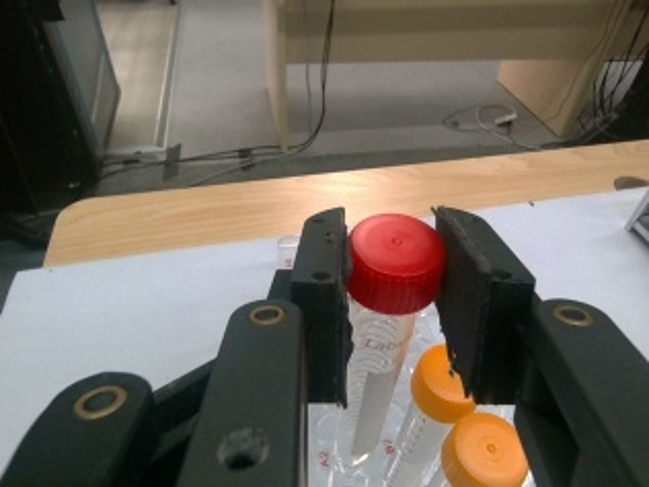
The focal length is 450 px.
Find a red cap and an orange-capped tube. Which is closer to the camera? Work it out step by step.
Red cap: at (397, 247), depth ≈ 10.0 cm
Orange-capped tube: at (440, 405), depth ≈ 12.6 cm
Depths: 10.0 < 12.6
Closer to the camera: red cap
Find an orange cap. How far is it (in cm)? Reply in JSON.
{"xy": [481, 451], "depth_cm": 11.5}
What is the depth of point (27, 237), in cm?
118.9
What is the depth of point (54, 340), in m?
0.267
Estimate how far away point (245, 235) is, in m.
0.371
